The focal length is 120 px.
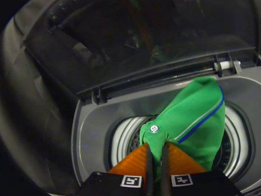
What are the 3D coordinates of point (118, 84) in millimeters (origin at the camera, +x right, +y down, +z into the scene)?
(-20, -24, 194)

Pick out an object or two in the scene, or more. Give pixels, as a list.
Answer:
- washing machine (260, 107)
- lid (139, 30)
- green shirt (192, 121)

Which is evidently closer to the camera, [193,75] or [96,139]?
[193,75]

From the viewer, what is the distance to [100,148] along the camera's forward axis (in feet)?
0.664

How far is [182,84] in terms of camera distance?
0.144 meters

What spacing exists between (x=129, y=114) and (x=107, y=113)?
41 millimetres

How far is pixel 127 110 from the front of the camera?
0.675 ft

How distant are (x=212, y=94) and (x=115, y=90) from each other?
0.151m

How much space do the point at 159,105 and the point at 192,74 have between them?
0.075 meters

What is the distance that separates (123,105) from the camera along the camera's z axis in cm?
19.2

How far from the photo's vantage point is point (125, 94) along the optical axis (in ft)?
0.618

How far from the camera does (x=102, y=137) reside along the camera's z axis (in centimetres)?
21.8

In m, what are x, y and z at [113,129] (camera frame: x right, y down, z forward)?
(-0.039, 0.076, 0.239)

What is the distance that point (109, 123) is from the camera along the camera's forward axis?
231 millimetres

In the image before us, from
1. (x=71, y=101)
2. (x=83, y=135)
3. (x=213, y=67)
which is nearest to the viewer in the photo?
(x=213, y=67)

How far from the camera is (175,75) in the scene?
0.519 feet

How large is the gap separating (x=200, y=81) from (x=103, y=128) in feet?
0.638

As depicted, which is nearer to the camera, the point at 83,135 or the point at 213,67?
the point at 213,67
